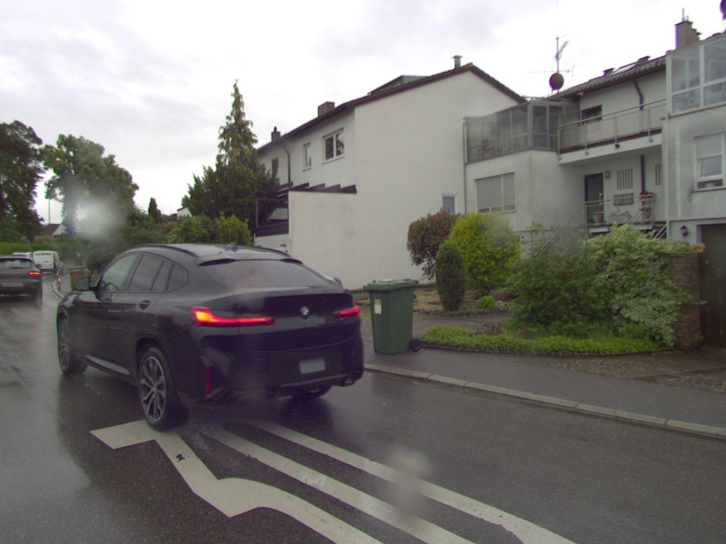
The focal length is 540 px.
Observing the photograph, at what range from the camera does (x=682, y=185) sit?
17.6 meters

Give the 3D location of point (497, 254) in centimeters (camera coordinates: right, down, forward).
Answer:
(357, -46, 1506)

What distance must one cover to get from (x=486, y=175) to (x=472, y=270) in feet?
32.6

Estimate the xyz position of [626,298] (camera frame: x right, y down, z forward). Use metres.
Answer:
(4.13, 0.40, 9.12)

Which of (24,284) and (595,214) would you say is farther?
(595,214)

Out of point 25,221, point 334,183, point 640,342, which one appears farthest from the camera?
point 25,221

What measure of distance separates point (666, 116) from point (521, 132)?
9214 mm

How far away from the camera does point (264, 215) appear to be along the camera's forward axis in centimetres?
2533

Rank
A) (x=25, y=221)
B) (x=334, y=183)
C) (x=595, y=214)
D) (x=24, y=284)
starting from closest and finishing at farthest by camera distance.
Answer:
(x=24, y=284), (x=595, y=214), (x=334, y=183), (x=25, y=221)

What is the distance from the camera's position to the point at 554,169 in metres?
23.0

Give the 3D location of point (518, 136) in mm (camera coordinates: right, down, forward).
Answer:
(7416, -6389, 26874)

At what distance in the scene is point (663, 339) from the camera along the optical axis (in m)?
8.84

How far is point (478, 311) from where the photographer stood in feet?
44.7

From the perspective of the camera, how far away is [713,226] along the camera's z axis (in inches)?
679

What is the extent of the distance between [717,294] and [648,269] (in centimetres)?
93

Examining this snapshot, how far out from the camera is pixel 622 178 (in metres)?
22.5

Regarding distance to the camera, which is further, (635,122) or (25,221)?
(25,221)

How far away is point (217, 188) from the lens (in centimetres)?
2374

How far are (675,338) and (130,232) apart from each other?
27259 mm

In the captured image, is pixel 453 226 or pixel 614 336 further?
pixel 453 226

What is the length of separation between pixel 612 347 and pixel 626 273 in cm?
159

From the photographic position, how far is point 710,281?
8.78 meters

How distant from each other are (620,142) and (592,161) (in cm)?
181
